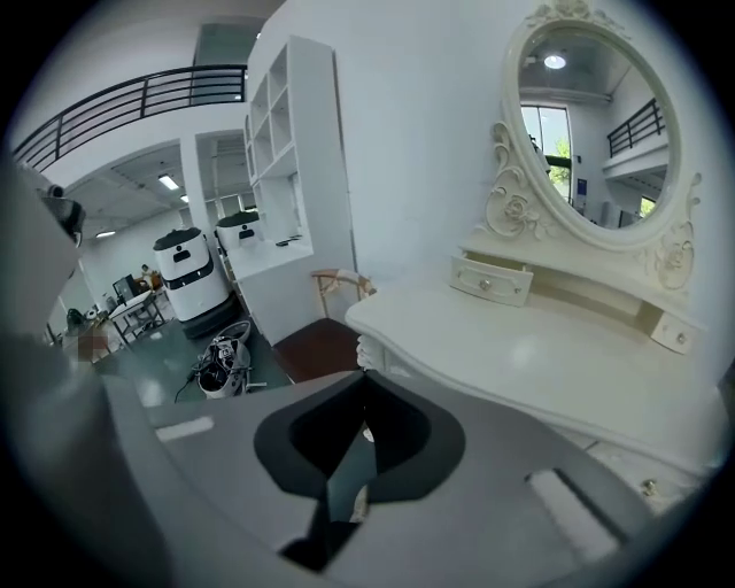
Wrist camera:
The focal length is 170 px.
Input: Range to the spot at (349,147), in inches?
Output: It's roughly 30.3 inches from the lens.
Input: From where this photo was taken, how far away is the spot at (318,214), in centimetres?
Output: 81.9 centimetres or so.
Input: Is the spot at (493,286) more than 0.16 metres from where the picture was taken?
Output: yes
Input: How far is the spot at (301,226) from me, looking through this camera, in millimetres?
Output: Maybe 1501 millimetres.
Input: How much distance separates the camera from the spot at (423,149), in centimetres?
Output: Estimated at 54.3 centimetres.
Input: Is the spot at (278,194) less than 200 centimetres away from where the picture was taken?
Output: yes
